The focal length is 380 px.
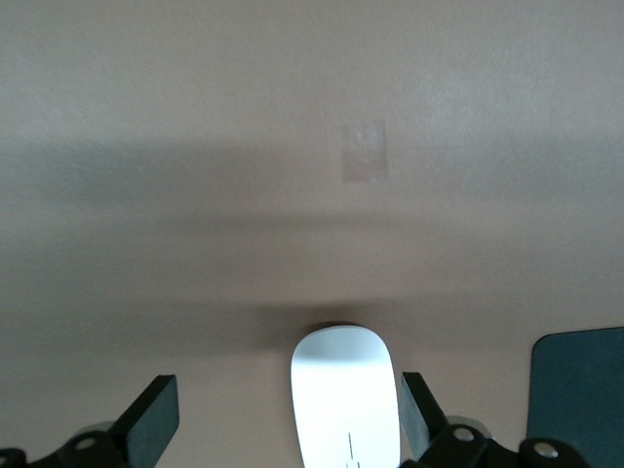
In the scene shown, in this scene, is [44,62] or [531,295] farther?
[531,295]

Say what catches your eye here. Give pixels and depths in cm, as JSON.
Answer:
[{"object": "mouse", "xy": [346, 394], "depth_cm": 21.5}]

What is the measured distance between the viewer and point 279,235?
208mm

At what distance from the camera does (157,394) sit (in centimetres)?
13.2

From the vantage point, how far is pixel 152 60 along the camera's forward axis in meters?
0.186

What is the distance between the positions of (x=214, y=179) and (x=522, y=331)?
199mm

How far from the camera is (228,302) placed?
0.712ft

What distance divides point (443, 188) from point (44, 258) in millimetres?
223

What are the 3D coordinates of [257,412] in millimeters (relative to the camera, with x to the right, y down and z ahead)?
(-36, 109, 235)

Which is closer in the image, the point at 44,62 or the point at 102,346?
the point at 44,62

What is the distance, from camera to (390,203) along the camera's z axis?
0.205 metres

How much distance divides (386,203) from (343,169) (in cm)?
3.0

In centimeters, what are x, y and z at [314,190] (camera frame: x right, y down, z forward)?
(0.0, -2.5, 20.3)

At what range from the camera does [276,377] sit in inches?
9.05

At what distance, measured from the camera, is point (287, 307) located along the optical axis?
219 mm

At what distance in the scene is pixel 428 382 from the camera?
9.16 inches

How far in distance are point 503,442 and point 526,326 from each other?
0.270 feet

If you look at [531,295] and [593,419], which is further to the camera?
[593,419]
